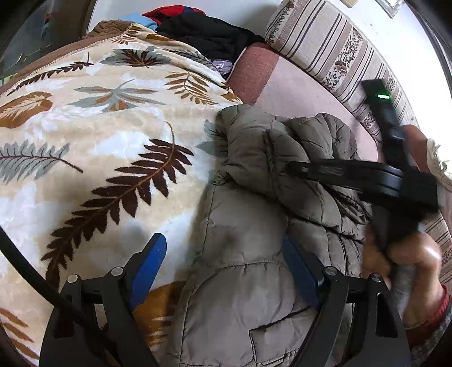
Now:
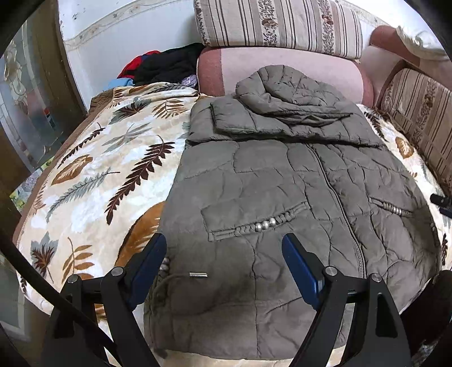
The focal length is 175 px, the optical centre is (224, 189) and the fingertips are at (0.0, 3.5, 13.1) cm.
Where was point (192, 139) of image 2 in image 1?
[234, 175]
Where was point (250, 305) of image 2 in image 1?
out of view
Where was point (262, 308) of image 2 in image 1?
out of view
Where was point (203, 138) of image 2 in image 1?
[252, 184]
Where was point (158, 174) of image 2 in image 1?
[157, 214]
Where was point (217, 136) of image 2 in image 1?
[271, 192]
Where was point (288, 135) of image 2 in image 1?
[337, 230]
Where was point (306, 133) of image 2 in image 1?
[348, 232]
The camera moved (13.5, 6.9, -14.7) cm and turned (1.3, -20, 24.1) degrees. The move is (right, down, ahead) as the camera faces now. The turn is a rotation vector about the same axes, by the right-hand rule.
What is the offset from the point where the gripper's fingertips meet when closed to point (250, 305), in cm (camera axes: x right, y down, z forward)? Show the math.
Same point in image 1: out of view, so can't triangulate
Depth ≈ 14.6 cm
Right of the camera ≈ 2.6 cm
Down from the camera ≈ 11.7 cm
From the fingertips = (right, down, depth) - fingertips = (2.6, 11.7, 14.6) - (0.0, 3.5, 13.1) = (2.6, 8.2, 1.5) cm
Between the fingers? no
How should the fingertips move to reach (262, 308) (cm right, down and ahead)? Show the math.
Same point in image 1: out of view, so can't triangulate
Depth ≈ 14.2 cm
Right of the camera ≈ 3.8 cm
Down from the camera ≈ 12.0 cm
From the fingertips = (right, down, depth) - fingertips = (3.8, 12.0, 14.2) - (0.0, 3.5, 13.1) = (3.8, 8.5, 1.1) cm
Between the fingers? no
